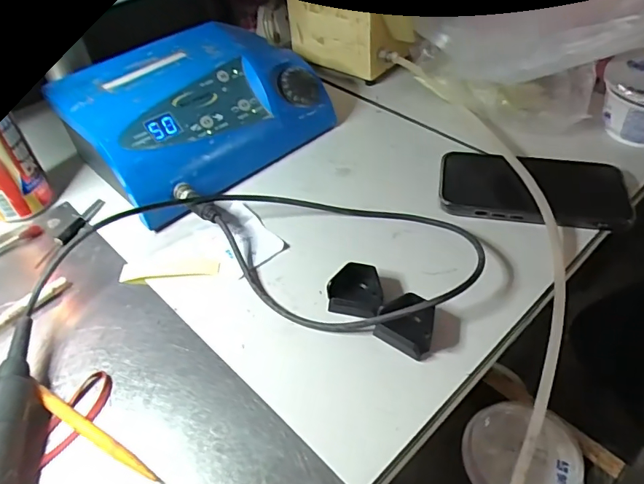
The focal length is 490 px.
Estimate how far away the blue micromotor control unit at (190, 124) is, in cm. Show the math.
Edge pixels: (82, 157), (312, 68)
Physical span: about 23.7 cm
Span in the image = sqrt((312 - 82)^2 + (157 - 68)^2) = 247 px
Depth = focal length * physical span / span in the image = 490 * 23.7 / 247 = 47.0 cm
